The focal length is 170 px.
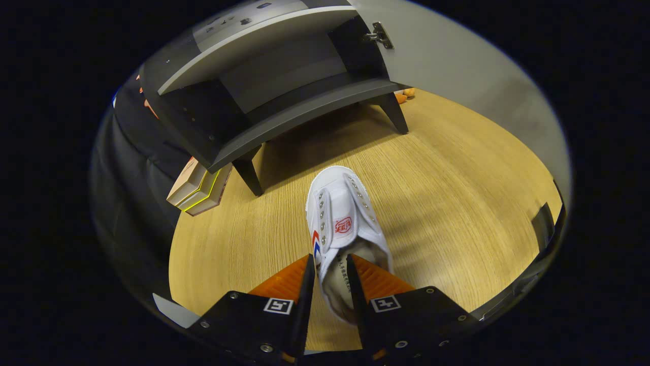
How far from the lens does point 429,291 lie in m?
0.065

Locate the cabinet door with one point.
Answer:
[457,61]

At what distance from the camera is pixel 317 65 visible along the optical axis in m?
0.379

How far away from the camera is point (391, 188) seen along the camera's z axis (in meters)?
0.221

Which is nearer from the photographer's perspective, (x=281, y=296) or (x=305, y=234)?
(x=281, y=296)

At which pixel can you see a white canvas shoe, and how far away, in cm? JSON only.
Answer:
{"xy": [339, 213], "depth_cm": 14.1}

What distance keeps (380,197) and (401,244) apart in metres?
0.079

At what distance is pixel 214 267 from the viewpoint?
0.777 ft

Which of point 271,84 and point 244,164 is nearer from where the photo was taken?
point 244,164

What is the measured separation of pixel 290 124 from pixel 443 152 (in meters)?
0.249

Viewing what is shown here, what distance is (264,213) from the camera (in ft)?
0.904

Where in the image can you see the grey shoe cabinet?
(284, 96)

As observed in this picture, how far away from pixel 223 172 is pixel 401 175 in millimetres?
455

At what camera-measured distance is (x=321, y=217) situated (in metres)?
0.149

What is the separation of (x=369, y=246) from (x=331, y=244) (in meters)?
0.046

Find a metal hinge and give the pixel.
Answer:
(378, 35)

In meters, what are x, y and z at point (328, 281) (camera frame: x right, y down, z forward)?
(-0.001, 0.097, 0.132)

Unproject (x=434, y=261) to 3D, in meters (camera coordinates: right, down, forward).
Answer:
(0.118, 0.092, 0.143)

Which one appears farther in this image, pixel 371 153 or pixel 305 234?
pixel 371 153

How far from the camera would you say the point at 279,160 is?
1.196ft

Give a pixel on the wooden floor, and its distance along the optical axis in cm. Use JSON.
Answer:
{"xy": [457, 193], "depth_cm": 17.7}

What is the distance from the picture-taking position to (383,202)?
0.213 meters
